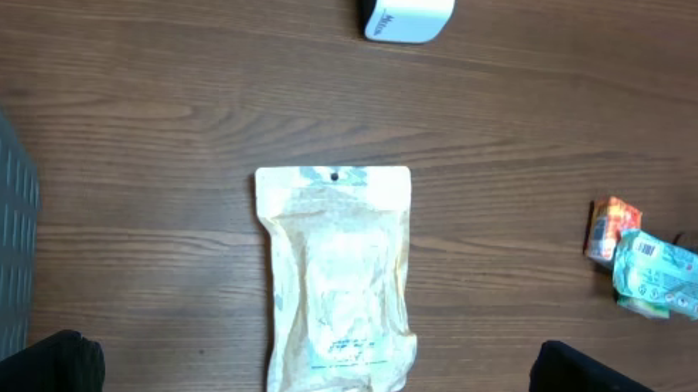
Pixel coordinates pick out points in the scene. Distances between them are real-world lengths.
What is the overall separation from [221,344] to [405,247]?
19.9 cm

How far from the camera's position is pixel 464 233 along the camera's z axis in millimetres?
524

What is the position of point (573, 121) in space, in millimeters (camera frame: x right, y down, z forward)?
(283, -95, 607)

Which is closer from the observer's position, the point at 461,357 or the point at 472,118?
the point at 461,357

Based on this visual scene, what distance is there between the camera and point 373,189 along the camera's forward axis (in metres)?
0.47

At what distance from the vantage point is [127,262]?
0.40m

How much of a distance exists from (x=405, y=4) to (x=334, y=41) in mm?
85

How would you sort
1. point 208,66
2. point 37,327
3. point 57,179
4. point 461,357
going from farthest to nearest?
point 461,357 > point 208,66 > point 57,179 > point 37,327

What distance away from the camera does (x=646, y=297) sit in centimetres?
53.4

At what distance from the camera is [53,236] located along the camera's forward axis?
383 mm

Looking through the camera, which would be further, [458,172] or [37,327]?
[458,172]

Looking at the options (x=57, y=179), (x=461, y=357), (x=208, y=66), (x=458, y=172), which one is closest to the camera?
(x=57, y=179)

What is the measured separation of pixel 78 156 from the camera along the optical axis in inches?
15.77

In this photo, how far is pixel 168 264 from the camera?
0.41 m

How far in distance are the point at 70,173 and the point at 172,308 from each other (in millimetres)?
153

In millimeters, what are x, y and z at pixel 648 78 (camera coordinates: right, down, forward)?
(412, -162, 666)

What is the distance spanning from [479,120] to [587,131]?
159mm

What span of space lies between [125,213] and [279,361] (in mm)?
194

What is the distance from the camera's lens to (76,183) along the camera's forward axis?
39.6 cm

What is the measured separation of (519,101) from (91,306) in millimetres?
521

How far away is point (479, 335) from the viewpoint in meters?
0.51

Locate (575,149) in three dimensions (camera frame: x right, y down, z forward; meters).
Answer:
(0.281, -0.058, 0.599)

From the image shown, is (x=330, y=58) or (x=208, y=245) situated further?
(x=330, y=58)
